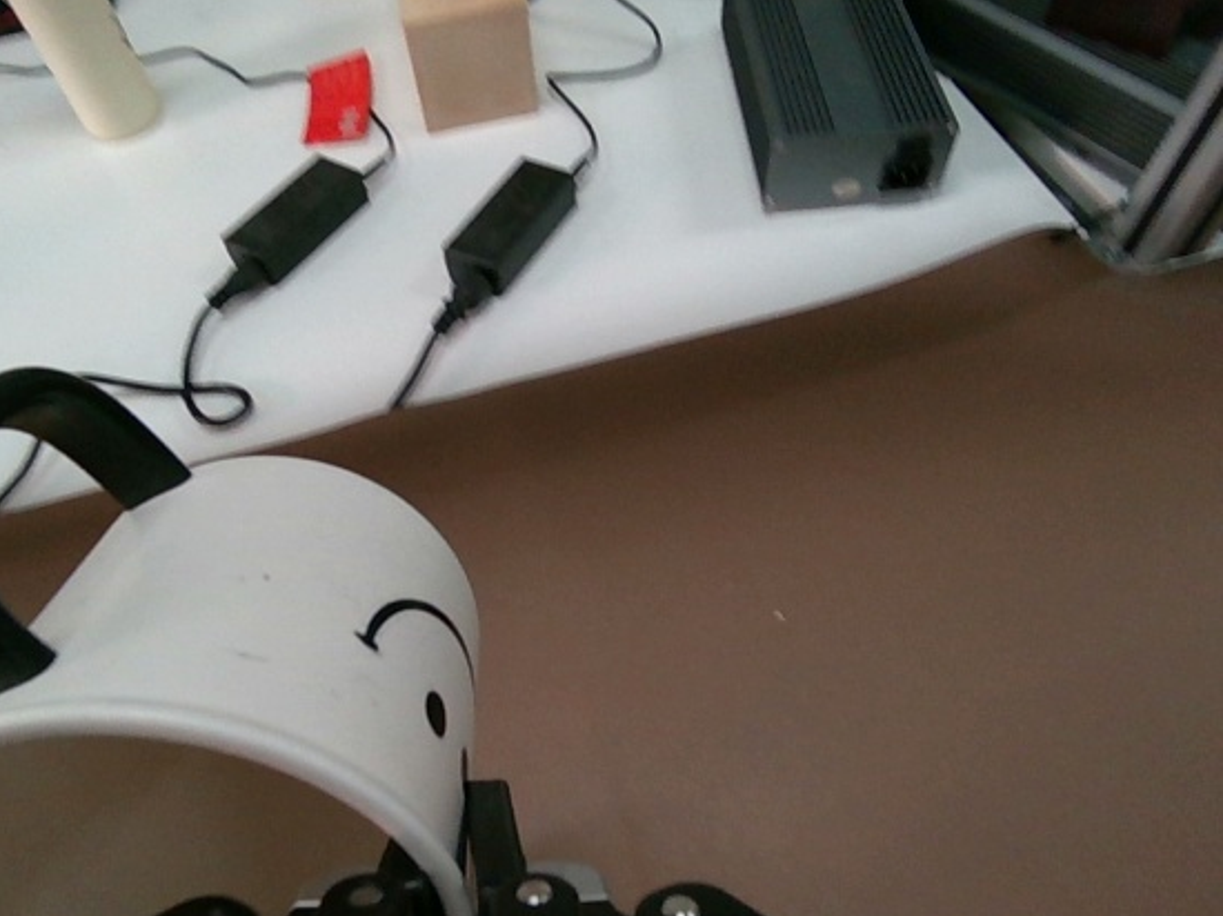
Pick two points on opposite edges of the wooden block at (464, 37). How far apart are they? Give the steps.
Real size ≈ 9.0 cm
Edges: (409, 48), (527, 26)
Size in pixels = √((527 - 409)² + (48 - 26)²) = 120 px
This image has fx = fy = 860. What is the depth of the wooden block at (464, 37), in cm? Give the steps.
Depth = focal length × real size / size in pixels = 860 × 9.0 / 120 = 64.5 cm
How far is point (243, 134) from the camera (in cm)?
73.1
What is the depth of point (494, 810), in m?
0.146
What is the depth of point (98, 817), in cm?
16.5
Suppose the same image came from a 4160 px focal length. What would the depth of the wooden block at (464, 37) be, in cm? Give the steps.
Depth = focal length × real size / size in pixels = 4160 × 9.0 / 120 = 312.0 cm
